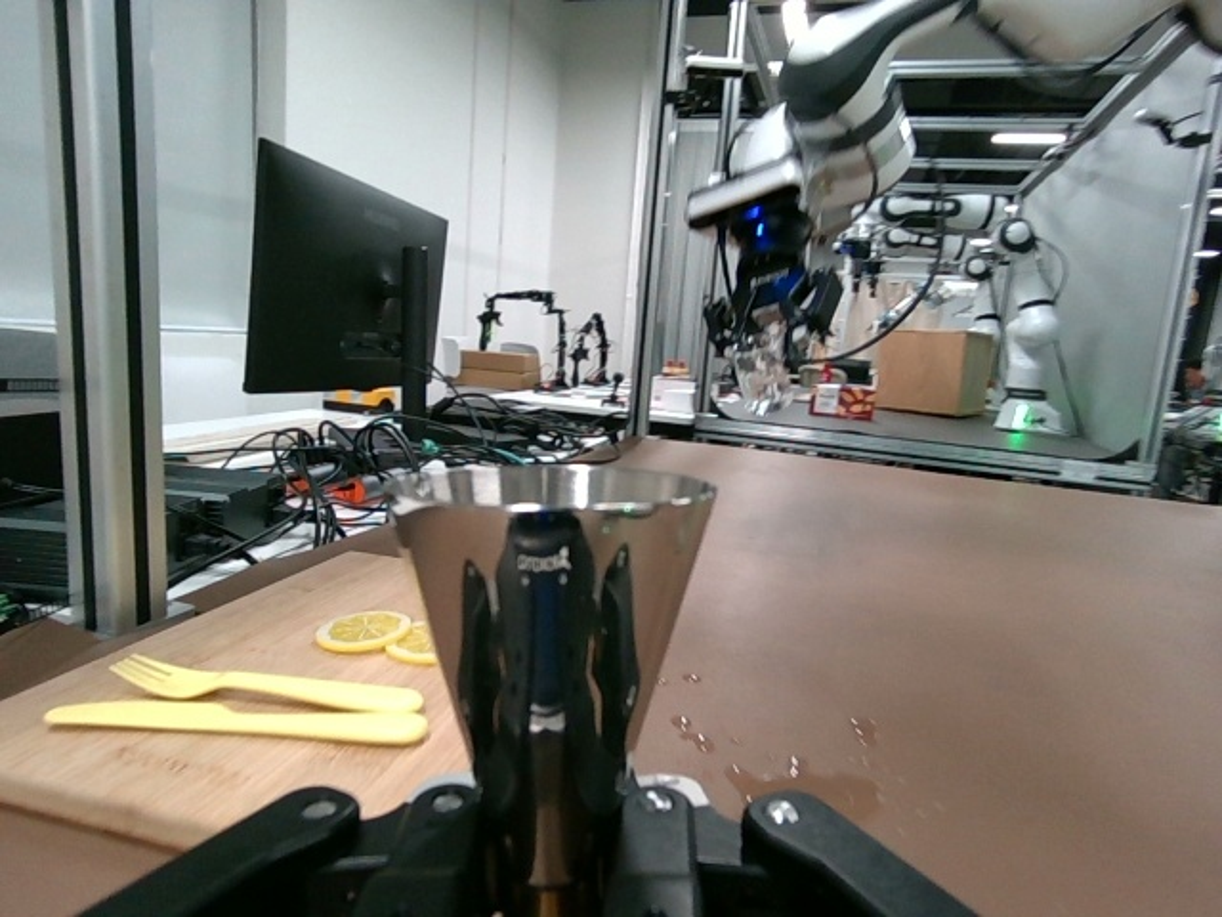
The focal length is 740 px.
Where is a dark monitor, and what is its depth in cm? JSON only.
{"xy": [346, 258], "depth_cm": 109.4}
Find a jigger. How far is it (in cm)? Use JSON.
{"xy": [554, 568], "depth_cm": 9.4}
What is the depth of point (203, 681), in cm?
38.2
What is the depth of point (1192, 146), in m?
1.822
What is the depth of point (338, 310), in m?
1.092
